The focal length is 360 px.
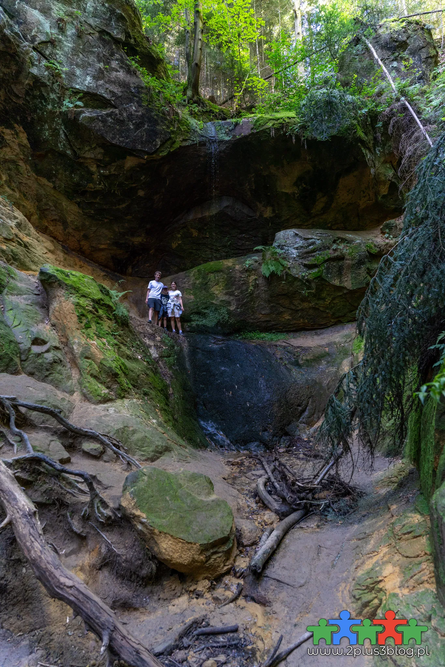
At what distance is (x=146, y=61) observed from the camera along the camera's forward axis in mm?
10977

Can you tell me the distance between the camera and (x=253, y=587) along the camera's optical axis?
4.39m

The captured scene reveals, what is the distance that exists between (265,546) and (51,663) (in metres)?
2.68

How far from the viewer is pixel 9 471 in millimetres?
3600

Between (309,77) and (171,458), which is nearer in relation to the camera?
(171,458)

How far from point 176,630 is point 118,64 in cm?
1278

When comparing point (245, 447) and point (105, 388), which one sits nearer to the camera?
point (105, 388)

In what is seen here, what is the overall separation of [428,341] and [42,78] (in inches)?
438

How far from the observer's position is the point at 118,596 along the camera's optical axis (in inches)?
153

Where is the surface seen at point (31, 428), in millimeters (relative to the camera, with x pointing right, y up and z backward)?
(-2614, -1298, -4906)

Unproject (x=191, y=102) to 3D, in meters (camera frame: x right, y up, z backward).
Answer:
(-1.13, 8.52, -13.16)

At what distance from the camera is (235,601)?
13.8ft

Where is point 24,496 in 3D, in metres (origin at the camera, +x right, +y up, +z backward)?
(-1.86, -1.53, -3.36)

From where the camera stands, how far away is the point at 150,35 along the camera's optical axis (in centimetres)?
1772

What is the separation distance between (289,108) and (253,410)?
1001 cm

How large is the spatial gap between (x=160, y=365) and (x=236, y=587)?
18.2 ft

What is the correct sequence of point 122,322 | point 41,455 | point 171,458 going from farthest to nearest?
point 122,322, point 171,458, point 41,455

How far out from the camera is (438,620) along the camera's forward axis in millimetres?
2916

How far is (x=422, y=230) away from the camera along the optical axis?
386 cm

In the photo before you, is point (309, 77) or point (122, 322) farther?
point (309, 77)

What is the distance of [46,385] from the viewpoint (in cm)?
573

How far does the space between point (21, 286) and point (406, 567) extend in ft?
24.3

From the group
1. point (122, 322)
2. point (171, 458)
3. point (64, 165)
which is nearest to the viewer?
point (171, 458)
